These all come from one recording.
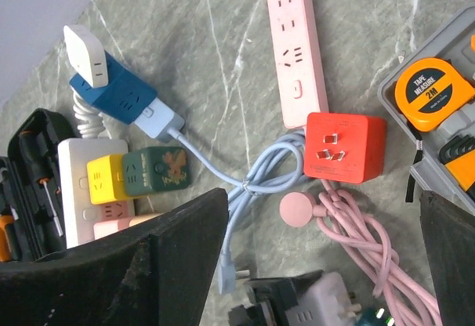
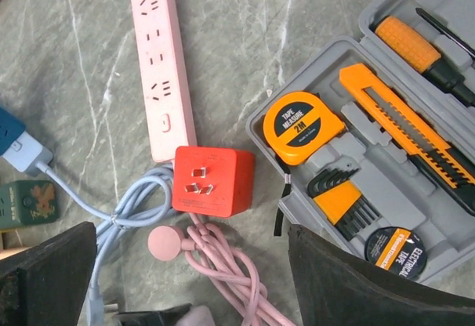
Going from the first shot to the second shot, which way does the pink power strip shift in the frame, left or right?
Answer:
Left
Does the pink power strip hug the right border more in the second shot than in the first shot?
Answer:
No
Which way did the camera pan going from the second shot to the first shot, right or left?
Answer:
Left
